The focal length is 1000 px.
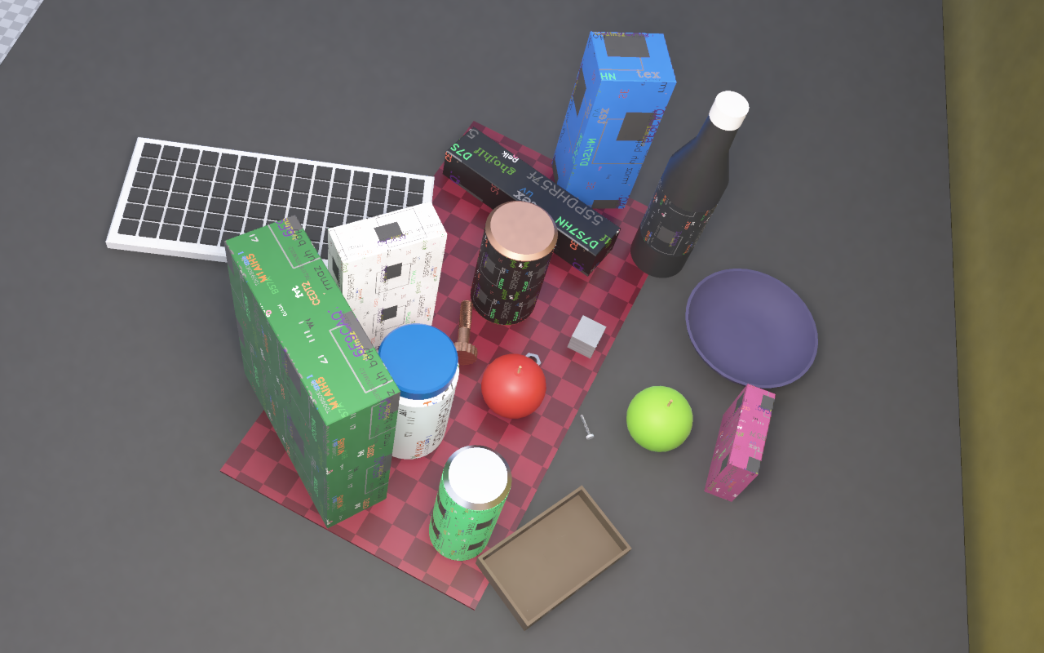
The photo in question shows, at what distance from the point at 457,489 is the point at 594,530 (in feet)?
0.62

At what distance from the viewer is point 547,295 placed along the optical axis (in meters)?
1.01

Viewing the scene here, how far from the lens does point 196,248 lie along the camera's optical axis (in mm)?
957

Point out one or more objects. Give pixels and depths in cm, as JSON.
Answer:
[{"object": "tray", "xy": [552, 557], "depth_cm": 87.3}, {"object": "can", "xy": [469, 501], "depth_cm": 74.7}]

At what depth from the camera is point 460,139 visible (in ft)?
3.43

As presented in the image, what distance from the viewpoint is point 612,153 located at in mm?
998

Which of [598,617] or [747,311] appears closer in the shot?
[598,617]

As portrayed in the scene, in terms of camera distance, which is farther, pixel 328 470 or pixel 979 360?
pixel 979 360

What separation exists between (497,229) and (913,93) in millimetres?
663

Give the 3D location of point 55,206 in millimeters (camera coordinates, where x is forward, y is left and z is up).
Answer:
(974, 453, 116)

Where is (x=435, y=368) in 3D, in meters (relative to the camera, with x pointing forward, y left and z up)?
(0.799, 0.069, -0.034)

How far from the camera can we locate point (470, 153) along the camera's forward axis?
40.86 inches

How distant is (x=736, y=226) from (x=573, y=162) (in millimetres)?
215

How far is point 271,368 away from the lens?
2.549 ft

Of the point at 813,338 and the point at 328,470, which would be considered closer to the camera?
the point at 328,470

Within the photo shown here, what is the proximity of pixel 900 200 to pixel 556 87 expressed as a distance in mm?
420

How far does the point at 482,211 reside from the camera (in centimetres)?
105.2

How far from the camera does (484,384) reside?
908 millimetres
